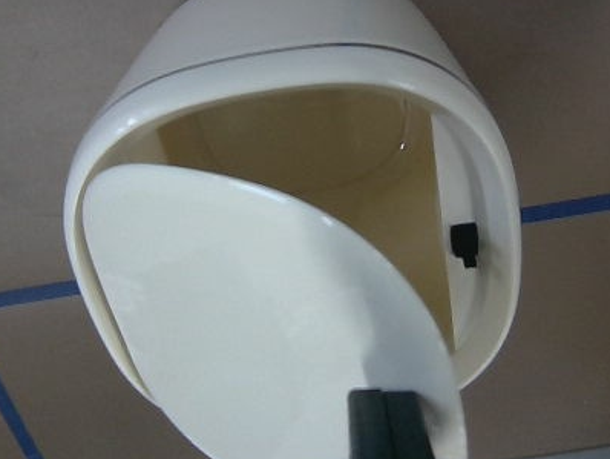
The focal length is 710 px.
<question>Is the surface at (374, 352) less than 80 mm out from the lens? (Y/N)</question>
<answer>N</answer>
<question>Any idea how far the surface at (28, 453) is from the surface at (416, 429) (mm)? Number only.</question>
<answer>377</answer>
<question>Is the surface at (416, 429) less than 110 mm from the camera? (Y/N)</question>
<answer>N</answer>
